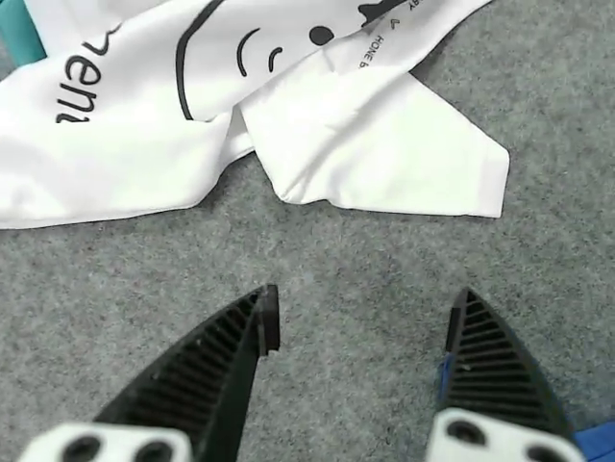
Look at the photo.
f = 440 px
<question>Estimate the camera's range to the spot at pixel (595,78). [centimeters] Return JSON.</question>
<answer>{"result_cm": 20.9}</answer>
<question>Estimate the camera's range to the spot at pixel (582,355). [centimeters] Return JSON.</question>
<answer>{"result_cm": 20.8}</answer>
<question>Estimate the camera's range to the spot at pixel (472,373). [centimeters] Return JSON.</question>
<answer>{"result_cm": 9.3}</answer>
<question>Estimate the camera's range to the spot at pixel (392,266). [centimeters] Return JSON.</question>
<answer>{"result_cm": 20.7}</answer>
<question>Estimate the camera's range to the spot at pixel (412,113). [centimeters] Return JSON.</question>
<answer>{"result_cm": 20.3}</answer>
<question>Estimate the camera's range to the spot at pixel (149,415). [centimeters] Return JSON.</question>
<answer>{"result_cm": 8.2}</answer>
